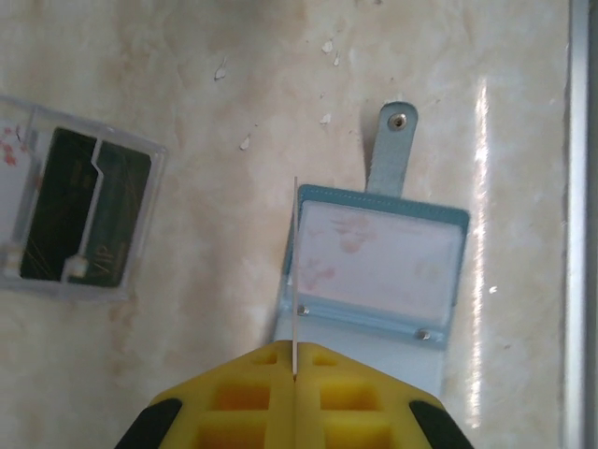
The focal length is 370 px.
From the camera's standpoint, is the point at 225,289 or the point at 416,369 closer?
the point at 416,369

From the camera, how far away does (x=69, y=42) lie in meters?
0.26

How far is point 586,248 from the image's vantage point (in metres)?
0.21

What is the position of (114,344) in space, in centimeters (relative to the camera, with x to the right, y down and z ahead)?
(-12.0, 7.8, 24.5)

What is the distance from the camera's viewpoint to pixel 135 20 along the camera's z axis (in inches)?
10.03

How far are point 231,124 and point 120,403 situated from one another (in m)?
0.20

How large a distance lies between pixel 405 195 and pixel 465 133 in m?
0.05

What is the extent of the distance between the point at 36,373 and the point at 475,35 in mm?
365

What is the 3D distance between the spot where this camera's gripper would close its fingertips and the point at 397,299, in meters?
0.14

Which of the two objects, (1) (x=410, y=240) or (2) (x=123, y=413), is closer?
(1) (x=410, y=240)

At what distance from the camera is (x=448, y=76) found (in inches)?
8.94

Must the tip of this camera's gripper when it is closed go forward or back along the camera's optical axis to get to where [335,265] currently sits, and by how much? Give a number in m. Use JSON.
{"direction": "forward", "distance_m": 0.127}

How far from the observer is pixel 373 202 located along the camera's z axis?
223 millimetres

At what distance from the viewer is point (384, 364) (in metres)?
0.21

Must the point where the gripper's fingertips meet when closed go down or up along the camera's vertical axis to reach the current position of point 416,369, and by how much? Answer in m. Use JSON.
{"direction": "down", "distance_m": 0.045}

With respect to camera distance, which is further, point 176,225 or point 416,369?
point 176,225

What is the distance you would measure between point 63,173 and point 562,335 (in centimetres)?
30.2

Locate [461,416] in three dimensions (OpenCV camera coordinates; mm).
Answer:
(100, 112, 216)

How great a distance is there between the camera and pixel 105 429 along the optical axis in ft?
0.80

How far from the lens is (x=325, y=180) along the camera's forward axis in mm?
233

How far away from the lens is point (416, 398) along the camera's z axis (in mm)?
64

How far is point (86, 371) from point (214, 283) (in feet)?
0.35

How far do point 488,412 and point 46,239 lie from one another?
27.5cm

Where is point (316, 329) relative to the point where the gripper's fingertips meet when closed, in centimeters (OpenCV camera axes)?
(1.3, 2.6, 12.5)

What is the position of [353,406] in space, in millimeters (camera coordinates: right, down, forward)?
(12, 35, 72)
